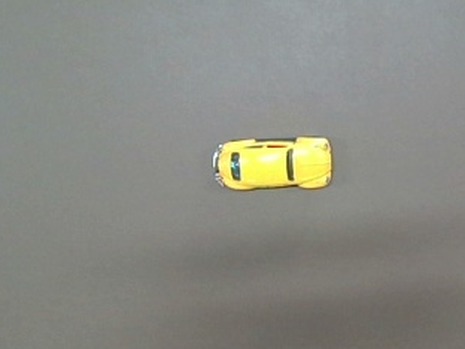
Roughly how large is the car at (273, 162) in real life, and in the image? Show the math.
Physical size ≈ 11.2 cm
Opposite edges: (213, 164), (333, 162)
Apparent size = √((333 − 213)² + (164 − 162)²) = 120 px
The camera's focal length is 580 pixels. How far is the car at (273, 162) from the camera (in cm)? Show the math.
Distance = focal length × physical size / apparent size = 580 × 11.2 / 120 = 54.1 cm
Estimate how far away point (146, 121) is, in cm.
55.1
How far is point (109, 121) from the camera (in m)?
0.55
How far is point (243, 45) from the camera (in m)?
0.54
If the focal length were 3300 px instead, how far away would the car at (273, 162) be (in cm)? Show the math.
Distance = focal length × physical size / apparent size = 3300 × 11.2 / 120 = 308.0 cm
